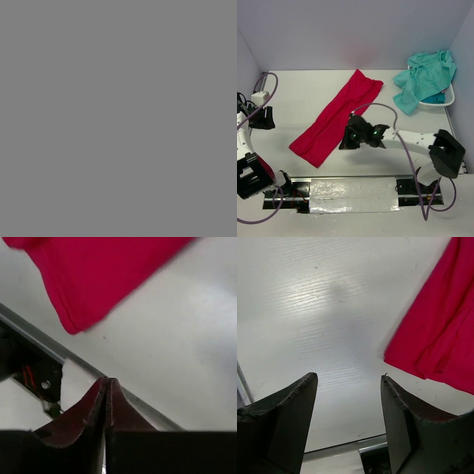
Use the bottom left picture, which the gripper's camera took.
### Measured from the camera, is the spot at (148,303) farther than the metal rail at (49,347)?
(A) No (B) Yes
(A)

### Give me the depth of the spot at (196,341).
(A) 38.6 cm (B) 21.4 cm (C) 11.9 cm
(B)

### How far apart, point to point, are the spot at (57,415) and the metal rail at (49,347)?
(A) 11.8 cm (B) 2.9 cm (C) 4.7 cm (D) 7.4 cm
(A)

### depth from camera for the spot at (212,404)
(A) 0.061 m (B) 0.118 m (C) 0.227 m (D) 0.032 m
(C)

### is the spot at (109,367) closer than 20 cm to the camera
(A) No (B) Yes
(A)

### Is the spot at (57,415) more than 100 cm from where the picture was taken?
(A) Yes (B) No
(B)

